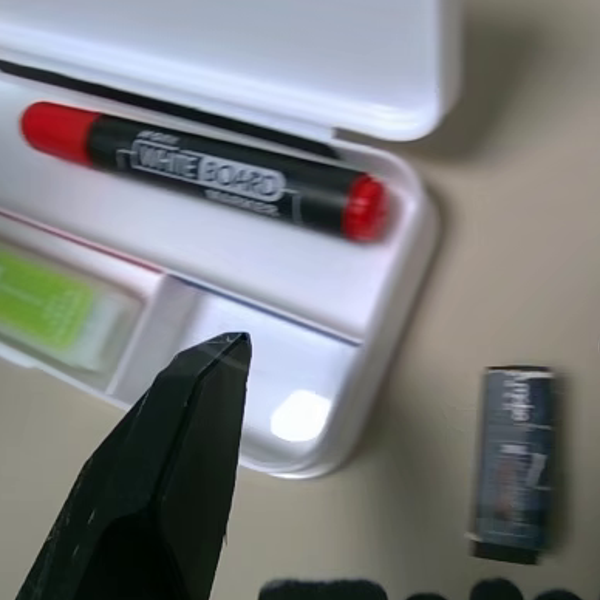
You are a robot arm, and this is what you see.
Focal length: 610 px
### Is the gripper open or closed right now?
Can't tell from this view

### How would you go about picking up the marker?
Grip it across the middle of its barrel and lift it straight up, clear of the case walls.

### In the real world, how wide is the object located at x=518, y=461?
To grasp the object located at x=518, y=461, the gripper must open about 1.8 centimetres.

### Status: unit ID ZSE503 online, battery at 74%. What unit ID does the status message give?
ZSE503

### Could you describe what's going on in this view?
An open white plastic case sits on a plain beige surface, with a marker and a green-labelled item inside it. A small dark rectangular item lies on the surface to the right. A black, pointed gripper finger reaches in from the lower left.

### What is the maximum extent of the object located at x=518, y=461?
In real life, the object located at x=518, y=461 is about 4.5 centimetres long.

